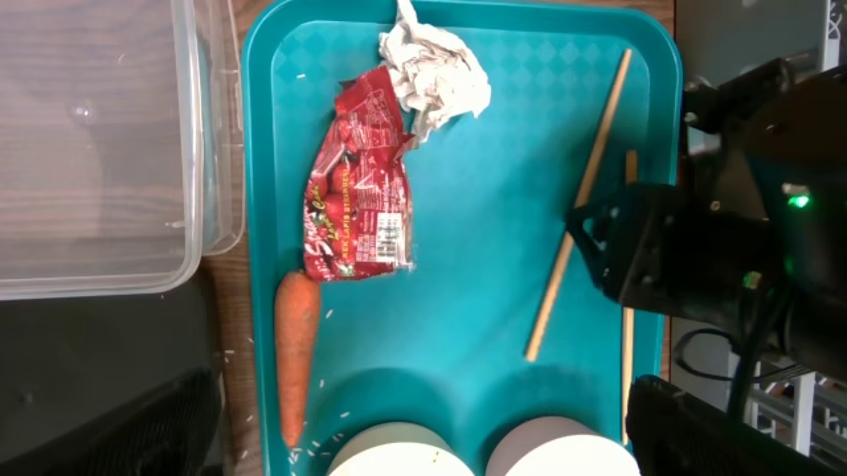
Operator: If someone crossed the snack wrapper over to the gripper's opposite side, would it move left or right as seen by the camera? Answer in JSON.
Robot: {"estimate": "right"}
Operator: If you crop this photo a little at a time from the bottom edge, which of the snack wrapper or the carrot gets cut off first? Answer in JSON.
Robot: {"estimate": "the carrot"}
